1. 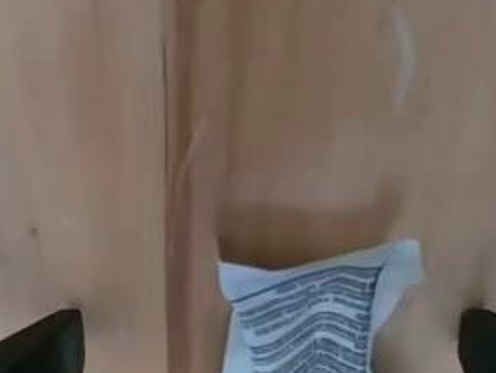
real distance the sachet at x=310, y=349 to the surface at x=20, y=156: 6.1 cm
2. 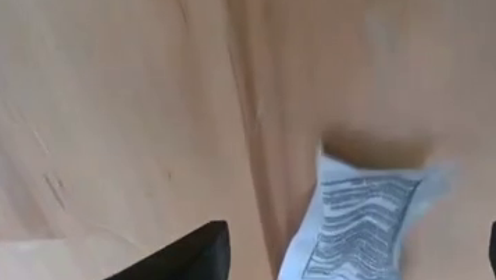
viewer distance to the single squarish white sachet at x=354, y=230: 12.5 cm
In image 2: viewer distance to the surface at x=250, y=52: 10.7 cm
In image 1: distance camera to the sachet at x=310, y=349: 10.2 cm
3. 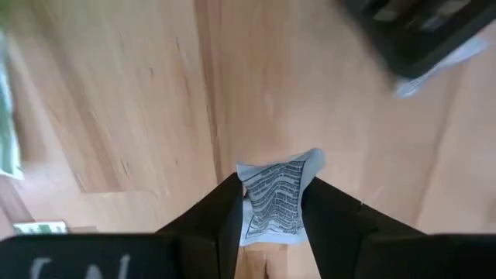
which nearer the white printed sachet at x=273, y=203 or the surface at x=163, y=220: The white printed sachet at x=273, y=203
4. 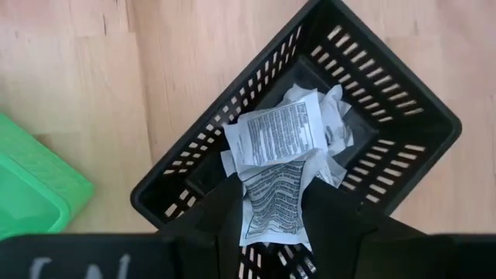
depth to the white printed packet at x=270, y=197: 10.9 cm
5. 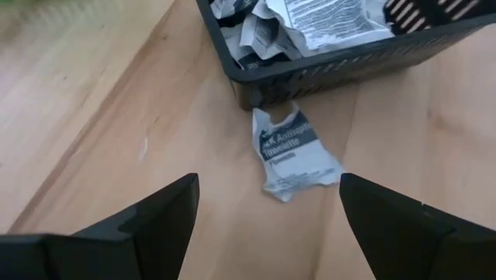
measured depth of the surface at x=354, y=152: 14.4 cm
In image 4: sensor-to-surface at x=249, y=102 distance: 16.8 cm
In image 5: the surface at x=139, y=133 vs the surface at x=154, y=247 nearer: The surface at x=154, y=247
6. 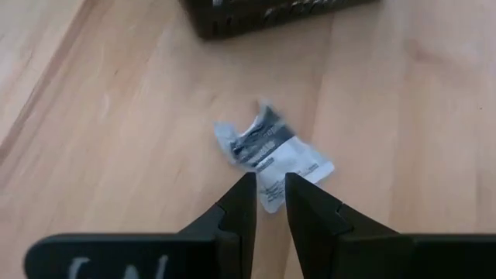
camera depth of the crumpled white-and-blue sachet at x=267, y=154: 11.9 cm
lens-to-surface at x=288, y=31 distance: 14.5 cm
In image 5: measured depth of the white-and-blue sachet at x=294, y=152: 13.4 cm
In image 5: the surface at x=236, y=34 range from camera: 14.9 cm
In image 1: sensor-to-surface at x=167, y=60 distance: 8.4 cm
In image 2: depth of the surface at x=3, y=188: 13.9 cm
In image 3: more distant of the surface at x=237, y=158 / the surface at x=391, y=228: The surface at x=237, y=158
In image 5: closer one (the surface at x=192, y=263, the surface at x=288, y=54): The surface at x=192, y=263
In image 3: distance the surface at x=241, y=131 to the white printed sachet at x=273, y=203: 5.1 cm
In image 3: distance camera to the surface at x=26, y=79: 13.2 cm
